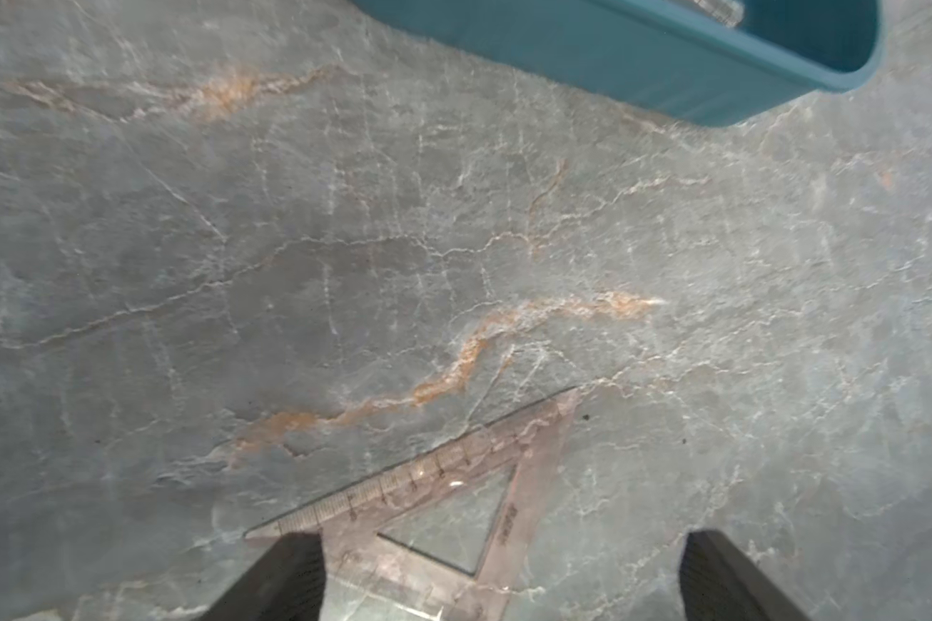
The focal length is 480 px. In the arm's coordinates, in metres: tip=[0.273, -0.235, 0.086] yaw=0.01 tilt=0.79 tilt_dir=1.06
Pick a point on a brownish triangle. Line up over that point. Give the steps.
Brownish triangle: pixel (419, 482)
Where the gripper would land: (395, 490)
Offset right in the picture ≈ 0.008 m
Offset up in the picture ≈ 0.002 m
Picture right, in the arm's axes = (cos(yaw), sin(yaw)) = (cos(0.01), sin(0.01)) = (1.000, 0.010)
Picture up, in the arm's axes = (-sin(yaw), cos(yaw)) = (-0.010, 1.000)
Move = offset right * picture right + offset up * picture up = 0.008 * (1.000, 0.010) + 0.002 * (-0.010, 1.000) = (0.008, 0.002) m
Goal = tip + move = (0.273, -0.235) + (0.008, 0.002) = (0.281, -0.233) m
Length of the move = sqrt(0.008^2 + 0.002^2) = 0.008 m
Lined up already (within 0.02 m)? 0.008 < 0.02, so yes
